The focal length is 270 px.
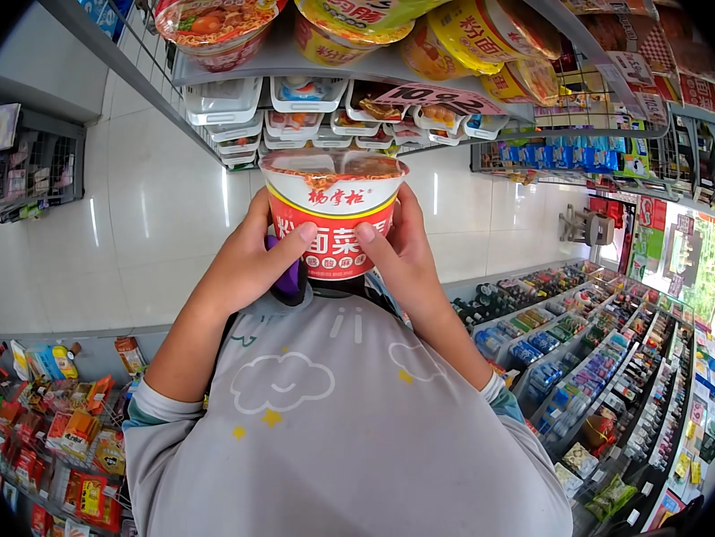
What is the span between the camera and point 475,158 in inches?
64.55

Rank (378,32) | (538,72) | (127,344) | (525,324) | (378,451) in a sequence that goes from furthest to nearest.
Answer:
1. (525,324)
2. (127,344)
3. (538,72)
4. (378,32)
5. (378,451)

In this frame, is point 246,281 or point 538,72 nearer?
point 246,281

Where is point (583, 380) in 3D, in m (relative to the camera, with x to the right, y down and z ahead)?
(1.060, 0.521, 0.873)

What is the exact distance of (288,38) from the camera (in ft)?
0.876

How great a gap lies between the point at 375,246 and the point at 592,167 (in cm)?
128.9

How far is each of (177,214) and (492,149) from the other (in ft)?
6.303

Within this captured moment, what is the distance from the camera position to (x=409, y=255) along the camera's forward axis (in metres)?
0.265

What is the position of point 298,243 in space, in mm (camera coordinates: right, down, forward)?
(-49, -21, 222)

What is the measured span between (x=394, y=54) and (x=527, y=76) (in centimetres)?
22.9

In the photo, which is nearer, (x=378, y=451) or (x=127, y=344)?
(x=378, y=451)

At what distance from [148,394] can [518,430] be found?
0.450 meters

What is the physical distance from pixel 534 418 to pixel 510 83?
1318 mm

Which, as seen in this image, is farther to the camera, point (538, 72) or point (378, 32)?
point (538, 72)

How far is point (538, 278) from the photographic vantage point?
1.986m

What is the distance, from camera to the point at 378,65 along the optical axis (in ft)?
1.079

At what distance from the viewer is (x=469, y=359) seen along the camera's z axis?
311 millimetres

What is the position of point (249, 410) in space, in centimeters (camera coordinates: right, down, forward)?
(-8.7, 11.4, 18.6)

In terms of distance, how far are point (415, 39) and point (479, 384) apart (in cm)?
49.3

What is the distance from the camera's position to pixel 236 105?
40.4 centimetres

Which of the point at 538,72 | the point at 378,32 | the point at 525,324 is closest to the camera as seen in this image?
the point at 378,32

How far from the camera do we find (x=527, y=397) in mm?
1120

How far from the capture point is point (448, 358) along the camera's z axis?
0.978 feet
